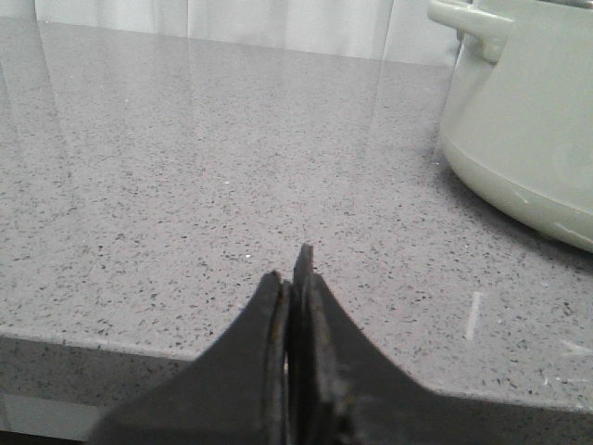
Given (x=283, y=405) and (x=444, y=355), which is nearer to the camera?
(x=283, y=405)

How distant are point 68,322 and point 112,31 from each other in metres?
0.67

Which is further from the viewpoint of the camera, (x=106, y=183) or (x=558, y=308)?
(x=106, y=183)

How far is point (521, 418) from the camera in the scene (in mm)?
178

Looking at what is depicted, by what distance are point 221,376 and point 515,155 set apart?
0.24m

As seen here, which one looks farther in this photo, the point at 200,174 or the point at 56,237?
the point at 200,174

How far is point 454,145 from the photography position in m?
0.31

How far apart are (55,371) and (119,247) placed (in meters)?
0.07

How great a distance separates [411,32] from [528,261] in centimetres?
54.5

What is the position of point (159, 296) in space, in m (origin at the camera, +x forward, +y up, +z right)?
(0.210, -0.043, -0.063)

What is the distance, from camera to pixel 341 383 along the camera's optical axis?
6.3 cm

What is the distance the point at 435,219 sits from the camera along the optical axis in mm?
296

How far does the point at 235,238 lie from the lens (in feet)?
0.84

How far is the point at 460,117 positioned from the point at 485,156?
39 millimetres

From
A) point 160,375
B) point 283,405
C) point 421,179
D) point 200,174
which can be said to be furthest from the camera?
point 421,179

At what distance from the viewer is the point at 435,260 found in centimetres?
25.5

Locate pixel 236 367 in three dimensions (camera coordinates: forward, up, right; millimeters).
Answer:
(67, -24, -9)

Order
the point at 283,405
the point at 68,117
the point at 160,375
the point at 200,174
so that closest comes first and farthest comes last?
the point at 283,405, the point at 160,375, the point at 200,174, the point at 68,117

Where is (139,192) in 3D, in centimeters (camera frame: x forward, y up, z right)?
(29.3, 0.6, -10.1)

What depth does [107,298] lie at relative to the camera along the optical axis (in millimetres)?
206

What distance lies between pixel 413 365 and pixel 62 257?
0.17 metres

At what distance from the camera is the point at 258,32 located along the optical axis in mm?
735

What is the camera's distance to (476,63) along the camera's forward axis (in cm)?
28.5
